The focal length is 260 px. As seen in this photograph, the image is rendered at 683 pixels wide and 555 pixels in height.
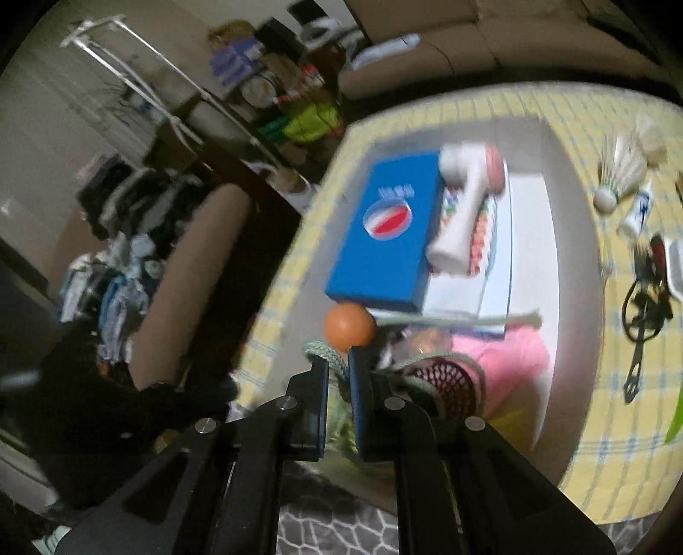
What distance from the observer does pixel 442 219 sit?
21.3 cm

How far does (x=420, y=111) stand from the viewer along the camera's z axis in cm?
37.5

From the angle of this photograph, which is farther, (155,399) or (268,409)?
(155,399)

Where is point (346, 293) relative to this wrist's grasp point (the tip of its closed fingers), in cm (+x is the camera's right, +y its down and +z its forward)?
(0.7, -2.9, 7.1)

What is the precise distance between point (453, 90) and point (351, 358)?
95.1 cm

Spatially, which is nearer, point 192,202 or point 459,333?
point 459,333

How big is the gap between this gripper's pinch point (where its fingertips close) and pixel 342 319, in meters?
0.062

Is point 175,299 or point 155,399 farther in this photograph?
point 175,299

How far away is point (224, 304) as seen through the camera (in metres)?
0.750

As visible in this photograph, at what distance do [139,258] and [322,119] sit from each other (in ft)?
3.227

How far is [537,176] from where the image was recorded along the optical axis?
0.650 ft

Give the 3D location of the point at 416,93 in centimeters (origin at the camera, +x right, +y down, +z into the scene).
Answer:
(28.5, -66.9, 71.3)

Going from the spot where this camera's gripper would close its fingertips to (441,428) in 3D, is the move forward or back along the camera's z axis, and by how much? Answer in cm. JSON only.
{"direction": "back", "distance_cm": 6.2}

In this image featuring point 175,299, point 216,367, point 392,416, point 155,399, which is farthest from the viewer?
point 216,367

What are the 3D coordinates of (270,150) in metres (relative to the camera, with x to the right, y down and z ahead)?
(-0.308, -0.631, 1.109)

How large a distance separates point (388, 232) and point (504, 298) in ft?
0.339

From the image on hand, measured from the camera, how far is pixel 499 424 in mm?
123

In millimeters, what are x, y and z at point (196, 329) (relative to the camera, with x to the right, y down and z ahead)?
(-393, 130, 664)

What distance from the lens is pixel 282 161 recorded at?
118.0cm

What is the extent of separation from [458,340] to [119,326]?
2.667 feet

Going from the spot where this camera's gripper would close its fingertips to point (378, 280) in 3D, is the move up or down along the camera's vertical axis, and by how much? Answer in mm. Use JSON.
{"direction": "up", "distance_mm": 39}

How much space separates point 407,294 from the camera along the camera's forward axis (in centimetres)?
16.9

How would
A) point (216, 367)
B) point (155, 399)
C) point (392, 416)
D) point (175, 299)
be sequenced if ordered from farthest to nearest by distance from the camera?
point (216, 367) → point (175, 299) → point (155, 399) → point (392, 416)

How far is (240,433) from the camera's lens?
66 mm

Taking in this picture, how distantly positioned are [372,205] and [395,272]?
79 mm

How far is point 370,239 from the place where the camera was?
0.212 metres

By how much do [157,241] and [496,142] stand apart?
0.882 m
